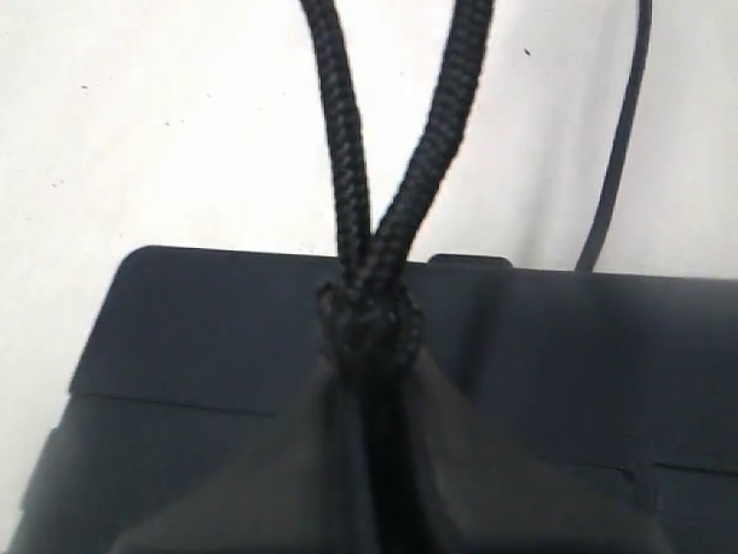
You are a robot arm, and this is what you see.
What distance is the point at 52,374 from the camera at?
=> 11.0 inches
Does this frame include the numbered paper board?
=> no
How much distance lies between the point at 150,261 and the pale counter near 132,111, point to point?
=> 6.8 inches
What distance is the black case near 191,341 from the camera at?
=> 8.0 inches
